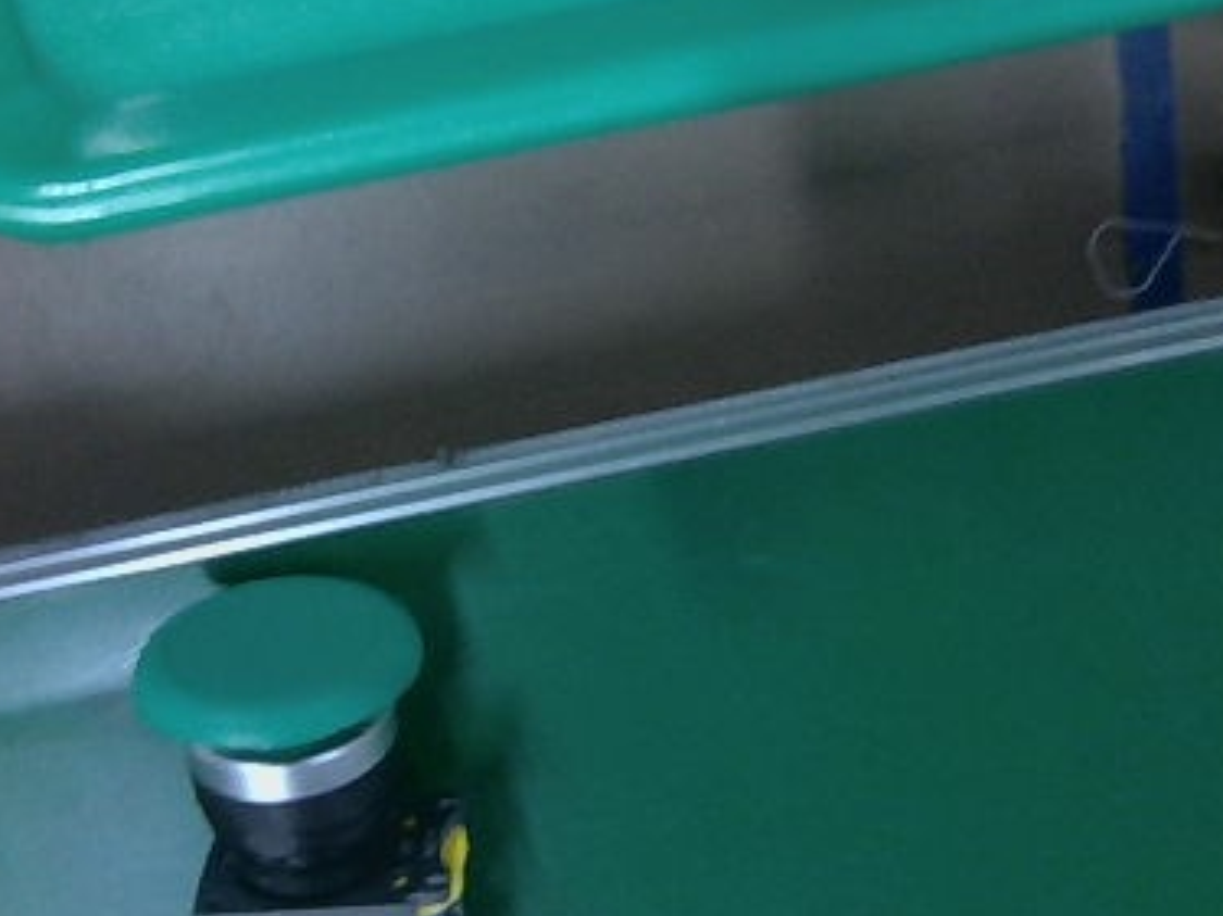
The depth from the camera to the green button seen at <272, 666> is 8 inches.
